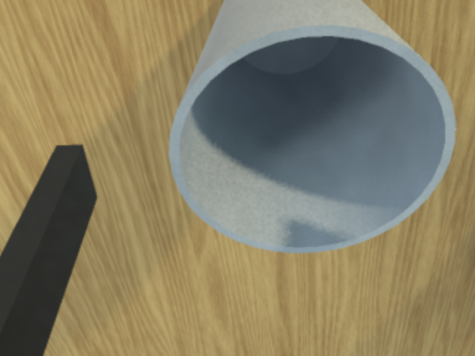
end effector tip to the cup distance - 10.0 centimeters
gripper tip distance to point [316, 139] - 8.8 centimeters
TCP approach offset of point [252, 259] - 12.9 centimeters
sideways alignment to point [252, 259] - 0.9 centimeters to the left
